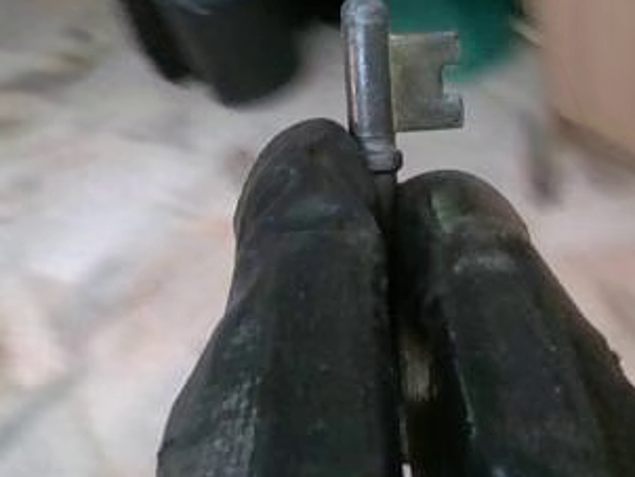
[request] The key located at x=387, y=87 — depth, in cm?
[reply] 10.4 cm.
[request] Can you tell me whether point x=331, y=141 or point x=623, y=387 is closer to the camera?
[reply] Point x=623, y=387.
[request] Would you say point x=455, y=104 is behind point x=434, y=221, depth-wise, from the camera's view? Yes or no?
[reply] Yes.
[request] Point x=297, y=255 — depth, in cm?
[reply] 6.9 cm.
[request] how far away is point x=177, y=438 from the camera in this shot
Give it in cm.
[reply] 6.4 cm.
